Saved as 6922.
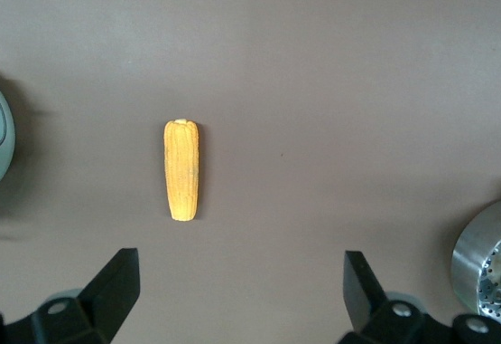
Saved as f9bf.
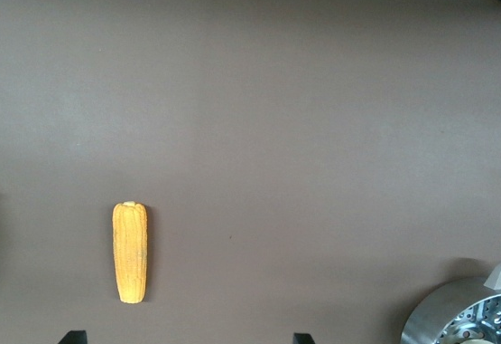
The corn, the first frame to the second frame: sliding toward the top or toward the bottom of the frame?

toward the bottom

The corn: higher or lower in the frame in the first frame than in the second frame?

higher

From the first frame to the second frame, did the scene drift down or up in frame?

down

